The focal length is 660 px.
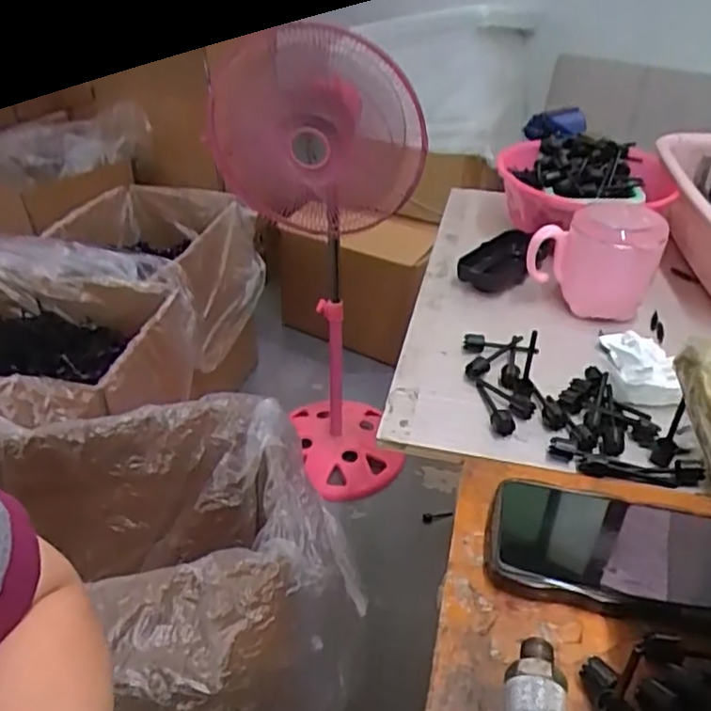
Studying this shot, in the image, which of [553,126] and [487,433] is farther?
[553,126]

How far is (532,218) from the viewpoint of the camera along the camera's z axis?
674 mm

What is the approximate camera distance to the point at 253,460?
0.86m

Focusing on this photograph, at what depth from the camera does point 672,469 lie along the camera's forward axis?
17.72 inches

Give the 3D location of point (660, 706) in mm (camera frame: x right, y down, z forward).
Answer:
(143, 165, 311)

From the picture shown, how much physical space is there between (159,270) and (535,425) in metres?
0.92

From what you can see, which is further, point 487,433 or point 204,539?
point 204,539

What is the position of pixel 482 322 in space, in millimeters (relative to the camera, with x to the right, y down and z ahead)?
(113, -30, 589)

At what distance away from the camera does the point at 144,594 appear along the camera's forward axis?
2.204 feet

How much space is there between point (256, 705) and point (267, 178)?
792 millimetres

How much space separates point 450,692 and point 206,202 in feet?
4.49

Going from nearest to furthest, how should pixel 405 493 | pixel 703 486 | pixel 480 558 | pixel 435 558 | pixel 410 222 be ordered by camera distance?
pixel 480 558 < pixel 703 486 < pixel 435 558 < pixel 405 493 < pixel 410 222

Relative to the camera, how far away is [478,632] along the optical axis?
0.36 meters

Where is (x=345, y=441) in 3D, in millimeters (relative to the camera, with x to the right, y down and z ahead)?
(-22, 189, 1462)

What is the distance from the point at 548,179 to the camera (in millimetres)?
699

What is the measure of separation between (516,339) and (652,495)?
0.583 feet

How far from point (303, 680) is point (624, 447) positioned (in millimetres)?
470

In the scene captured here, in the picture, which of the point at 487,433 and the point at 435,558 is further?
the point at 435,558

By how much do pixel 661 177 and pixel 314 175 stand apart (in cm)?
54.4

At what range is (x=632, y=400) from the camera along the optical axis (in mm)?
501

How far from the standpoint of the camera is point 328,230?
3.634ft

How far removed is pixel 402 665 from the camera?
106.6cm

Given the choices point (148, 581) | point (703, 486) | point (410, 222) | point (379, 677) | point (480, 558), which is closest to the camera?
point (480, 558)
